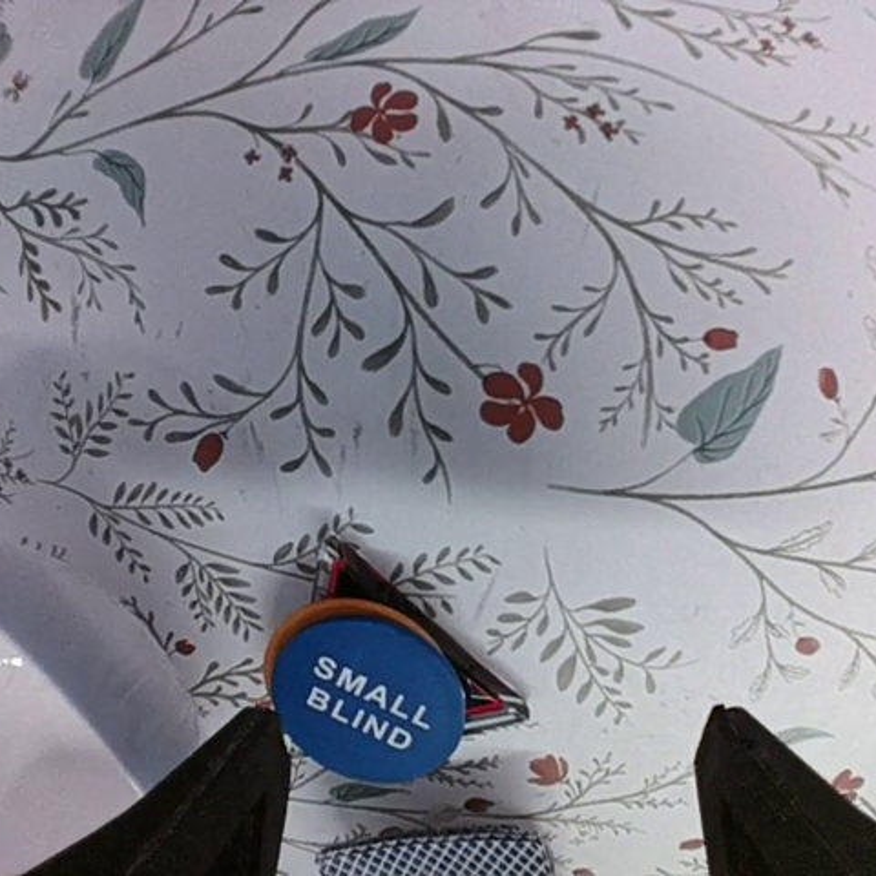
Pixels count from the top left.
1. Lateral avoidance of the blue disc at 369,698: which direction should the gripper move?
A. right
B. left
A
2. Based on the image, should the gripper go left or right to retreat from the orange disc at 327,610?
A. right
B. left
A
